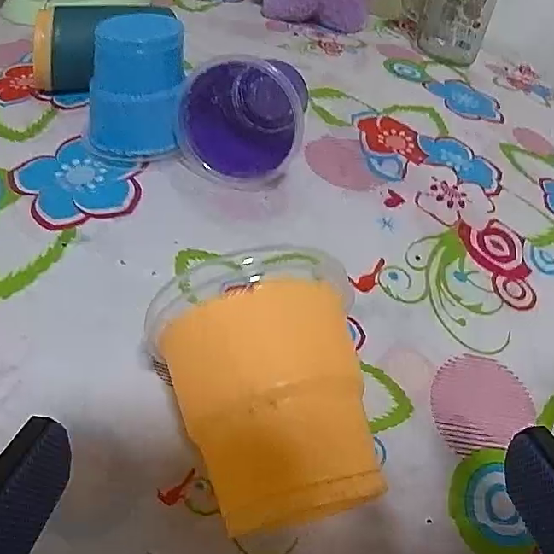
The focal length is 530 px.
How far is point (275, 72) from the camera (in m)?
0.272
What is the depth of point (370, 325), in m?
0.253
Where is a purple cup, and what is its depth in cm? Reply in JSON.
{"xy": [243, 108], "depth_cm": 32.9}
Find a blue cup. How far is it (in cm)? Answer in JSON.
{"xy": [139, 51], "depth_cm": 26.9}
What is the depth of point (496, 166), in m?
0.396
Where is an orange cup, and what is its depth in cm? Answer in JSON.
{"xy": [253, 340], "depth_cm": 15.8}
